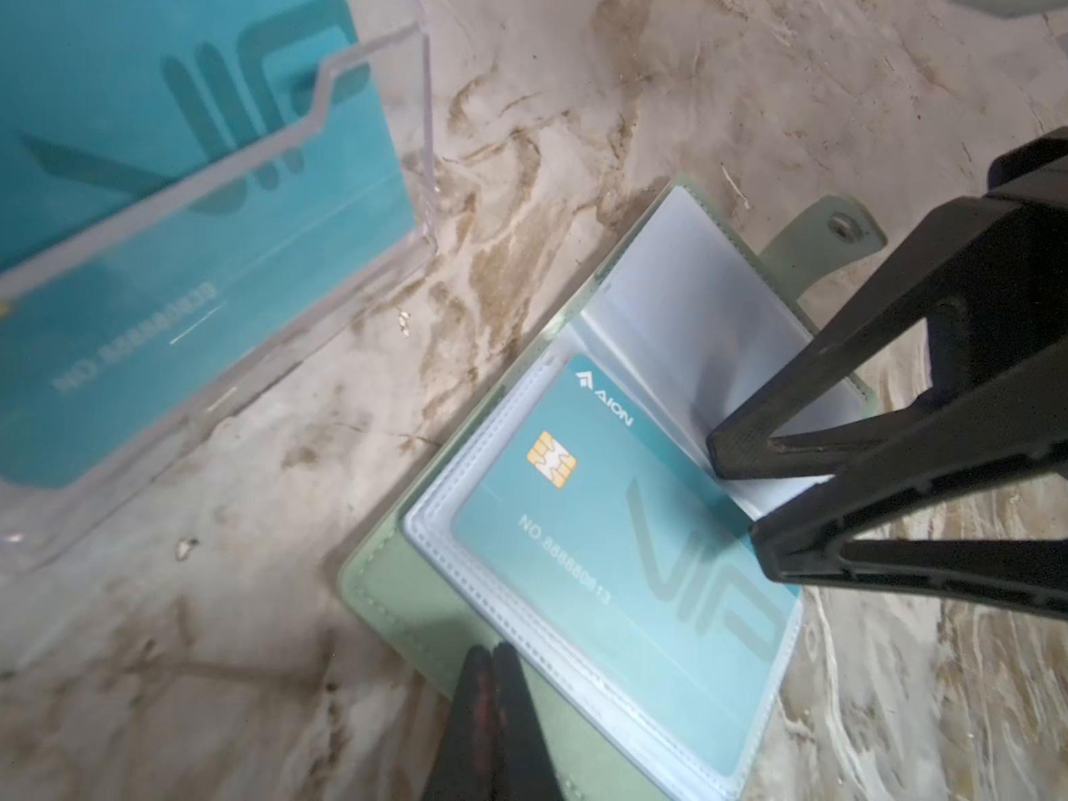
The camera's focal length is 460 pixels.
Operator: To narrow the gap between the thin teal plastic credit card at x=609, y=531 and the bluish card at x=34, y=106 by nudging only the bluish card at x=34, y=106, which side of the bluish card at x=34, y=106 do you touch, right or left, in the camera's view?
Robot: left
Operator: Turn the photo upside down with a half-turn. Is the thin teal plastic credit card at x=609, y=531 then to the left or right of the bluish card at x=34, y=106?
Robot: left
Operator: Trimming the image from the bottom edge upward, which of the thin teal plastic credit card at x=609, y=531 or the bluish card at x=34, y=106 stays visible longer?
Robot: the bluish card
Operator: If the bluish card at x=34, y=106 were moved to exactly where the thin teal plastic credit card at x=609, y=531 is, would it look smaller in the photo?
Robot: yes
